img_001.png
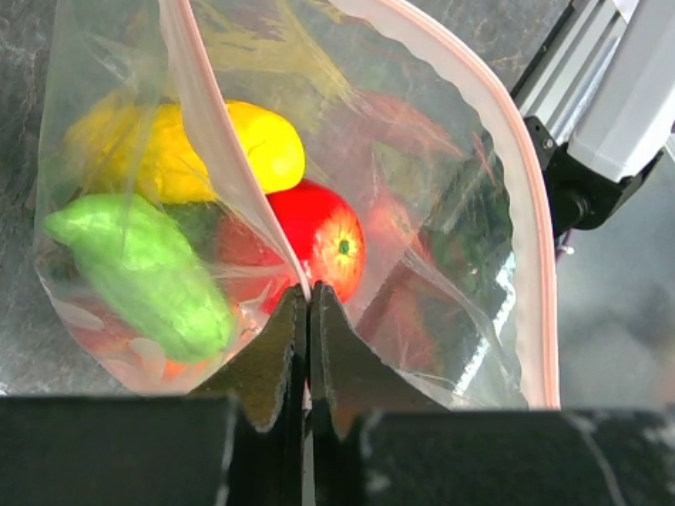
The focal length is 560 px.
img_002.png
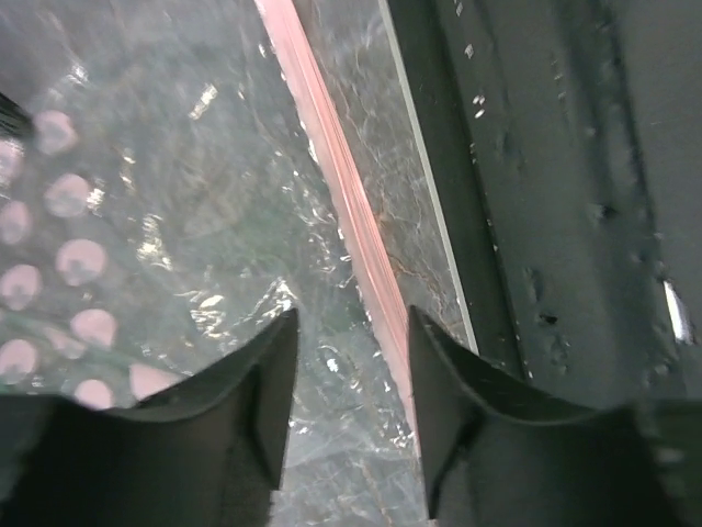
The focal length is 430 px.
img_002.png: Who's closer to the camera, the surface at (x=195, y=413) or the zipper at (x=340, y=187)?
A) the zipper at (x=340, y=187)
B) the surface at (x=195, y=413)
B
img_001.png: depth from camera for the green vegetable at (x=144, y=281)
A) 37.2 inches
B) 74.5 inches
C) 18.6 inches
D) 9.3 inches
D
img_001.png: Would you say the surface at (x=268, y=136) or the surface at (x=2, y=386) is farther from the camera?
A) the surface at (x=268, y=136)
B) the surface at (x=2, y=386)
B
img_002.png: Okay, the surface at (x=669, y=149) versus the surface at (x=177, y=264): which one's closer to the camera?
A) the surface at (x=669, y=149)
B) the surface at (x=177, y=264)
A
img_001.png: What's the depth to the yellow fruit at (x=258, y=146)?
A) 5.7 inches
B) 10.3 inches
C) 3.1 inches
B
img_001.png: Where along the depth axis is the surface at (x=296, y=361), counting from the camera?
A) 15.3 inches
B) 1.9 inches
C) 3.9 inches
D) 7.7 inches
C
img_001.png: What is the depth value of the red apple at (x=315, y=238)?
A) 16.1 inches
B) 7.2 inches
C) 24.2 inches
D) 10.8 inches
D
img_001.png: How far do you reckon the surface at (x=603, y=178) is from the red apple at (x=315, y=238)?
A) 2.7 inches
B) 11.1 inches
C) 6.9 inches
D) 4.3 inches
B
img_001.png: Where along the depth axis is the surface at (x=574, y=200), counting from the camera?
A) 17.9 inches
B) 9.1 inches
A
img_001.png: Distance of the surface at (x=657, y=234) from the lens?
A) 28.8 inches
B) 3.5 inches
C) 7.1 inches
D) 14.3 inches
A
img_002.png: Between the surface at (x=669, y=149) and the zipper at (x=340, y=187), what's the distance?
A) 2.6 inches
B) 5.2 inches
B
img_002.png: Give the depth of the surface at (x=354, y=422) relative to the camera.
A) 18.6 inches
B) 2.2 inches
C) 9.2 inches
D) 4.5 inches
C
